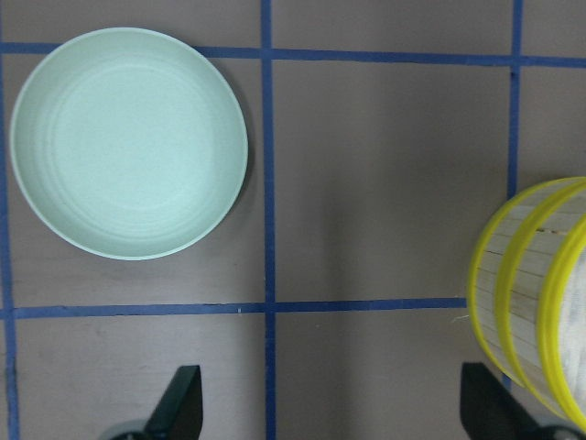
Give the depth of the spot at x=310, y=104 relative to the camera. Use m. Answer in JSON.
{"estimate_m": 0.403}

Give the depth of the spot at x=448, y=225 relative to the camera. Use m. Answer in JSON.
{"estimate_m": 0.421}

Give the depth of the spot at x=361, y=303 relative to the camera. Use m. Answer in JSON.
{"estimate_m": 0.419}

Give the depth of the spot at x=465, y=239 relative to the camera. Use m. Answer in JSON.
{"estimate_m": 0.423}

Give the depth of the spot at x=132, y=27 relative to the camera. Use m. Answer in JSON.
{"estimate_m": 0.386}

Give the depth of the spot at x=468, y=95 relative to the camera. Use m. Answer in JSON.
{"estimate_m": 0.416}

